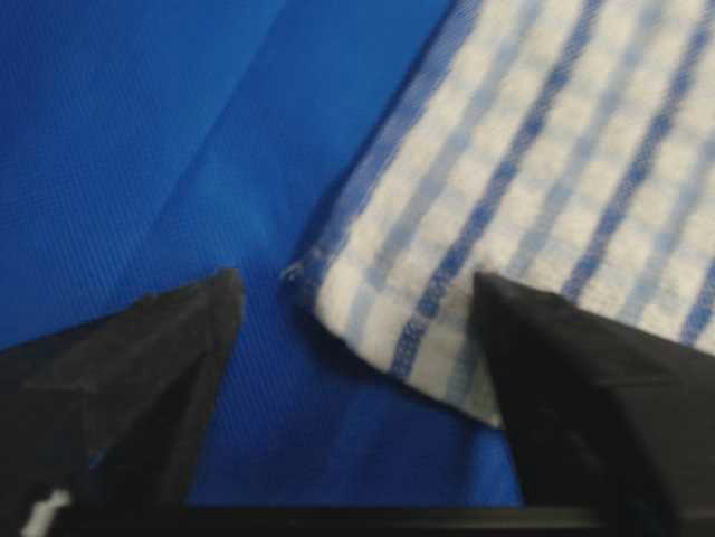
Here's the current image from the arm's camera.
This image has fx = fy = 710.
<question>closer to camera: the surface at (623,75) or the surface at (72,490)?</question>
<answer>The surface at (72,490).</answer>
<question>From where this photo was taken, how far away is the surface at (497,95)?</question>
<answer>Around 17.2 cm.</answer>
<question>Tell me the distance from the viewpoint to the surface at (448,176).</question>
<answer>Around 16.7 cm.</answer>
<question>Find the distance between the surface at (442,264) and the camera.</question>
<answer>Around 16.3 cm.</answer>
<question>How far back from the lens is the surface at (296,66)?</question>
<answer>Around 17.5 cm.</answer>
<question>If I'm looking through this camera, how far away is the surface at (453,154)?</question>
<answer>Around 16.8 cm.</answer>
